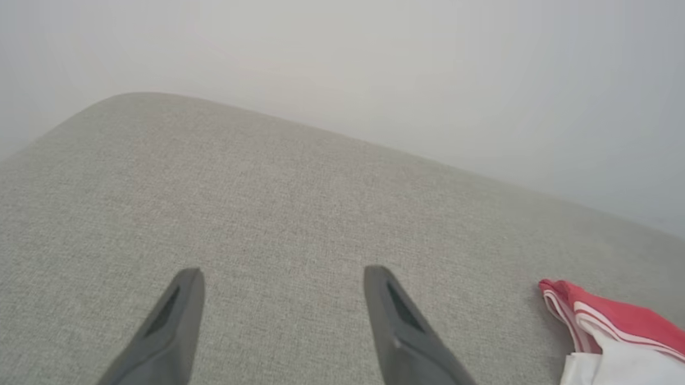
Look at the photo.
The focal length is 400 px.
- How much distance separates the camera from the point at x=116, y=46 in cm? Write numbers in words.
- Sixty centimetres
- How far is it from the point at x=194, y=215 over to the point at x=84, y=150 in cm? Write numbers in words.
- Fourteen centimetres
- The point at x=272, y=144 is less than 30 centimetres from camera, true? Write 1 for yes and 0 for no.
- 0
